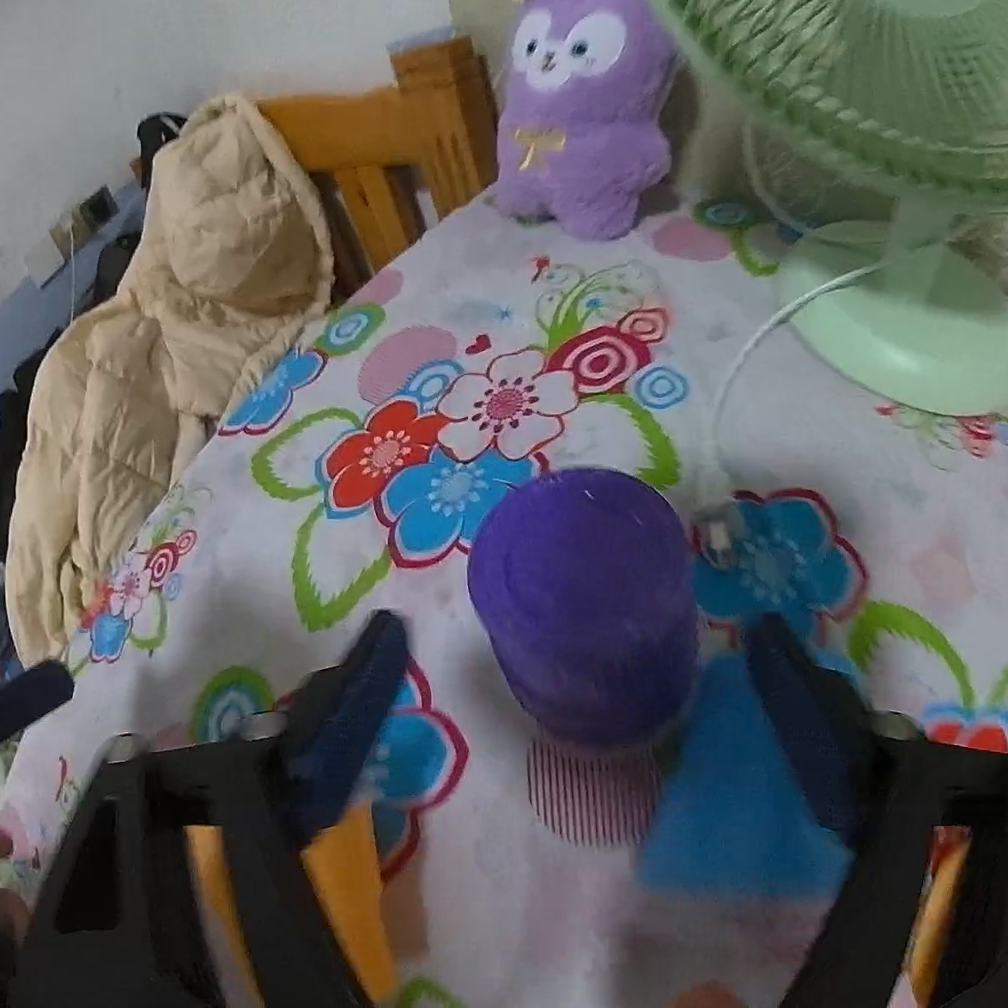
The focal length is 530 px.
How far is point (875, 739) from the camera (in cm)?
6.7
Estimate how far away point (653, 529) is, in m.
0.122
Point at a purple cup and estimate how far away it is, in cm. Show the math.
Location: (579, 567)
Edges: (480, 619), (694, 598)
Size in the image = √((694 − 480)² + (619 − 598)²) = 215 px
Physical size ≈ 5.0 cm
Distance from the camera = focal length × physical size / size in the image = 530 × 5.0 / 215 = 12.3 cm
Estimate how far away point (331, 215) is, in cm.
59.2
